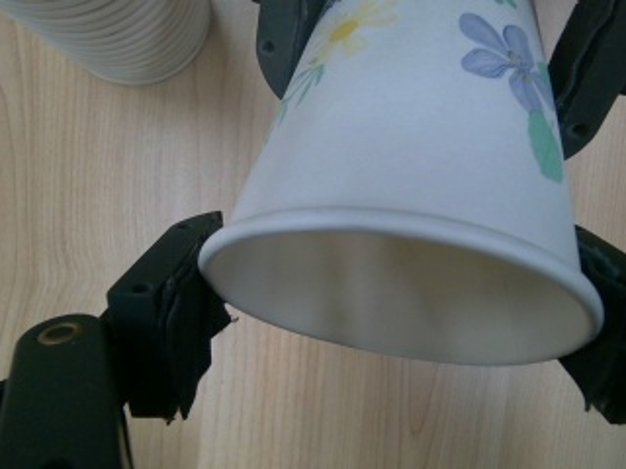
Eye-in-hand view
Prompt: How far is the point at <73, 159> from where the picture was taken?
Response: I'd say 0.204 meters.

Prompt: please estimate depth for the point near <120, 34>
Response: Depth: 0.152 meters.

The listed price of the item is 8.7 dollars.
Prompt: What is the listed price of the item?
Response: The listed price of the item is 8.7 dollars.

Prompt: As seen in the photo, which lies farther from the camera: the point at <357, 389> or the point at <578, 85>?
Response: Farther: the point at <357, 389>

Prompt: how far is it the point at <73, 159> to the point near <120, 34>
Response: Roughly 0.077 meters in a straight line.

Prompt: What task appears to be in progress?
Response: Grasping a cup

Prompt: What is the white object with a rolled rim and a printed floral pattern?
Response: A paper cup

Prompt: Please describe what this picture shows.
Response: A robotic gripper with dark fingers is around a white, flower-patterned cup above a light wood-grain surface, with a white ridged object in the upper left corner.

